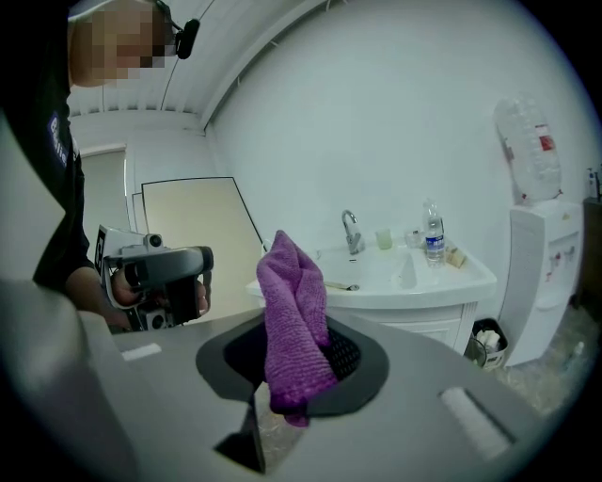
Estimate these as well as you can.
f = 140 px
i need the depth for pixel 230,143 Roughly 129.0 cm.
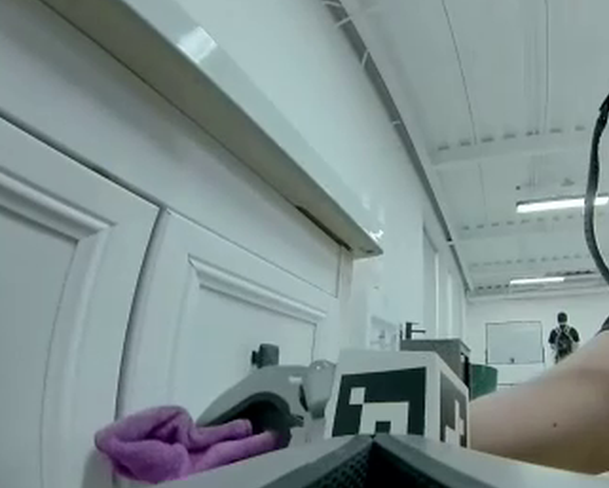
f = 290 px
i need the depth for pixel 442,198 Roughly 337.5 cm.
